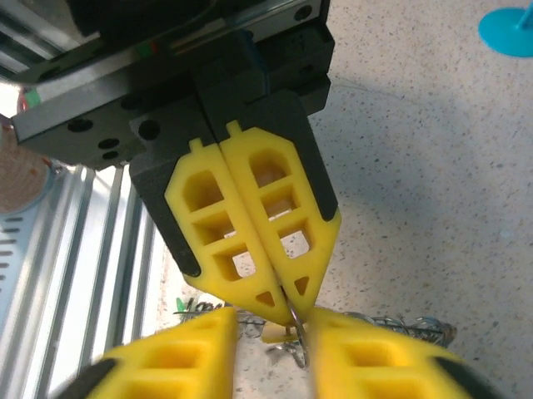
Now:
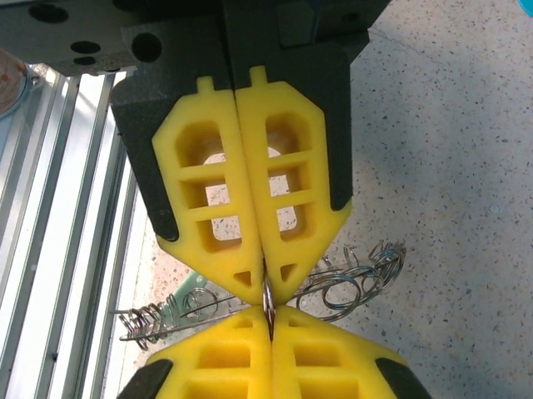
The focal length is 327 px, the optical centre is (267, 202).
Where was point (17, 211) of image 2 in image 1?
[41, 290]
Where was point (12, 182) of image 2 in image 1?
[38, 263]
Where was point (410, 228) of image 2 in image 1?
[420, 263]
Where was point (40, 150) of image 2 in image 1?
[63, 231]
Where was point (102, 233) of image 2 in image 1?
[119, 302]
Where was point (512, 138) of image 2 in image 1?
[507, 162]
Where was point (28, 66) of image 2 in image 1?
[53, 159]
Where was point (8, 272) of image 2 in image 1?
[32, 351]
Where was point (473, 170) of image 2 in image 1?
[474, 198]
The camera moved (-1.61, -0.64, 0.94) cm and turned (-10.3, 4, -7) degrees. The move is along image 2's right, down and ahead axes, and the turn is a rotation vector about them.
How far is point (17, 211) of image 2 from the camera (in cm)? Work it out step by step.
In image 1: (41, 290)
Lens distortion: small
Without the rotation = (41, 290) rotated by (10.3, -4, 7) degrees = (6, 202)
Disparity in x = 6 − 17 = -11 px
Pixels from centre = 6 − 267 = -261 px
Depth = (focal length × move right − pixels from centre × move ahead) ÷ disparity = (327 × (-1.61) − (-261) × 0.94) ÷ (-11) = (-526.47 − (-245.34)) ÷ (-11) = -281.13 ÷ (-11) = 25.6 cm
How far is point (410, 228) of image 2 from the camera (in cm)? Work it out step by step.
In image 1: (420, 263)
Lens distortion: small
Without the rotation = (420, 263) rotated by (10.3, -4, 7) degrees = (386, 219)
Disparity in x = 386 − 410 = -24 px
Pixels from centre = 386 − 267 = 119 px
Depth = (focal length × move right − pixels from centre × move ahead) ÷ disparity = (327 × (-1.61) − 119 × 0.94) ÷ (-24) = (-526.47 − 111.86) ÷ (-24) = -638.33 ÷ (-24) = 26.6 cm
